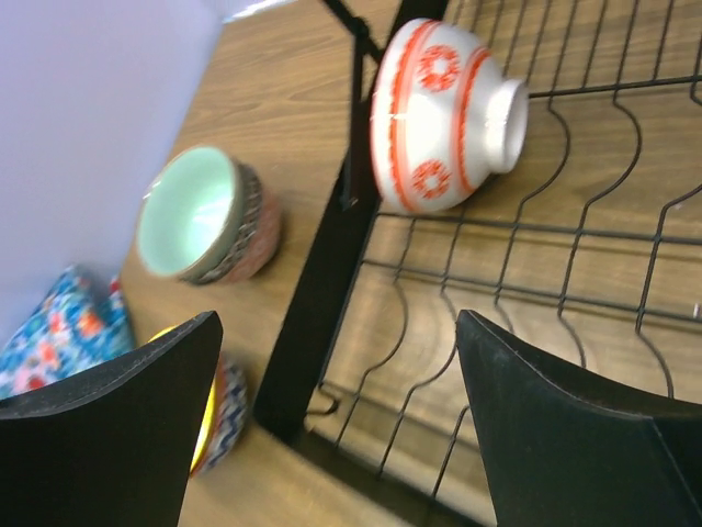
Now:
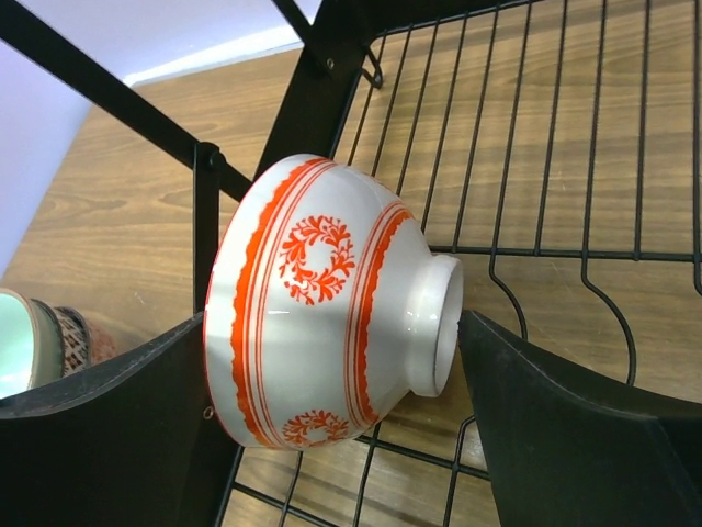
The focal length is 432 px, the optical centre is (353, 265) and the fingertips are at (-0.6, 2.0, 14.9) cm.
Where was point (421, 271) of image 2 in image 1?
[499, 84]
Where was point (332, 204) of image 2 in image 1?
[447, 40]
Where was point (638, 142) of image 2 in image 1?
[667, 12]
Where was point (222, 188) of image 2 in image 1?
[366, 51]
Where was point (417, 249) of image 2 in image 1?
[496, 74]
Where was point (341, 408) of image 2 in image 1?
[448, 161]
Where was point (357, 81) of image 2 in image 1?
out of view
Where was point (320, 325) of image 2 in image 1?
[439, 103]
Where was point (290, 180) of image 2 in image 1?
[421, 28]
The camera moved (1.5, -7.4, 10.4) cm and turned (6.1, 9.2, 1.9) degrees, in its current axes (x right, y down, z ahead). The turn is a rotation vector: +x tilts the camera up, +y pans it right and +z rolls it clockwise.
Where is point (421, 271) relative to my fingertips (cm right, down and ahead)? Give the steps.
In image 1: (499, 84)
Lens distortion: small
Without the rotation = (499, 84) rotated by (-6.1, -9.2, -1.9) degrees = (416, 138)
Parallax in y = 138 − 271 = -133 px
Pixels from centre = 138 − 265 = -127 px
Depth = (focal length × move down − pixels from centre × move ahead) ÷ parallax = (432 × (-7.4) − (-127) × 10.4) ÷ (-133) = (-3196.8 − (-1320.8)) ÷ (-133) = -1876 ÷ (-133) = 14.1 cm
Right of the camera = (x − centre x) × depth ÷ focal length = (421 − 353) × 14.1 ÷ 432 = 2.2 cm
Down from the camera = (y − centre y) × depth ÷ focal length = (271 − 265) × 14.1 ÷ 432 = 0.2 cm
Offset = (right, down, depth) − fingertips = (2.2, 0.2, 14.1) − (-0.6, 2.0, 14.9) = (2.8, -1.8, -0.8) cm
Would closing now pinch that exact spot? maybe
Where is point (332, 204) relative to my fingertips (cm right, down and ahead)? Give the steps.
In image 1: (447, 40)
Lens distortion: small
Without the rotation = (447, 40) rotated by (-6.1, -9.2, -1.9) degrees = (367, 98)
Parallax in y = 98 − 204 = -106 px
Pixels from centre = 98 − 265 = -167 px
Depth = (focal length × move down − pixels from centre × move ahead) ÷ parallax = (432 × (-7.4) − (-167) × 10.4) ÷ (-106) = (-3196.8 − (-1736.8)) ÷ (-106) = -1460 ÷ (-106) = 13.8 cm
Right of the camera = (x − centre x) × depth ÷ focal length = (332 − 353) × 13.8 ÷ 432 = -0.7 cm
Down from the camera = (y − centre y) × depth ÷ focal length = (204 − 265) × 13.8 ÷ 432 = -1.9 cm
Offset = (right, down, depth) − fingertips = (-0.7, -1.9, 13.8) − (-0.6, 2.0, 14.9) = (-0.1, -3.9, -1.1) cm
Would closing now pinch that exact spot? no
